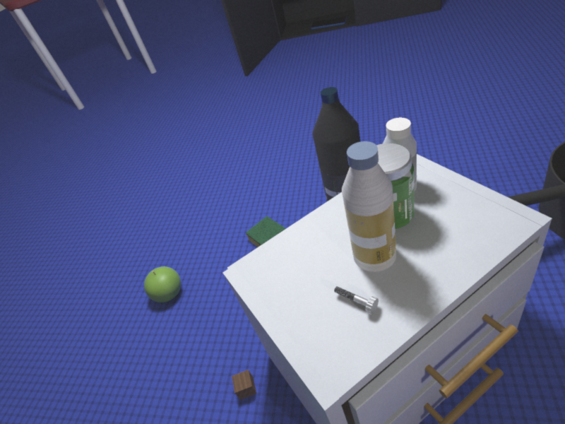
Straight-line distance, the bolt at <359, 299> to the spot at <369, 251>? (Unit: centimetres) A rough figure will do. Just the number.
=> 6
farther from camera: the block at <244, 384> or the bottle at <369, 209>?
=> block
depth of the spot at <4, 240>
(Unit: centimetres) A rough figure will do. Just the number.
=> 115
Camera-to-bolt at <359, 299> range? (Unit: centimetres) A rough figure will do. Just the number.
=> 43
is the spot at <270, 91> closer than 190 cm to the camera
Answer yes or no.
=> yes
How far into the scene is the spot at <537, 238>, counting from the camera? (Unit: centimetres) A rough figure will do. Just the number.
=> 47
Of the spot at <409, 415> and the spot at <267, 37>, which has the smaller depth?
=> spot at <409, 415>
What's the spatial distance between the bottle at <369, 209> and the block at <244, 384>? (Unit: centimetres) A rough figure will do. Just the number.
=> 40
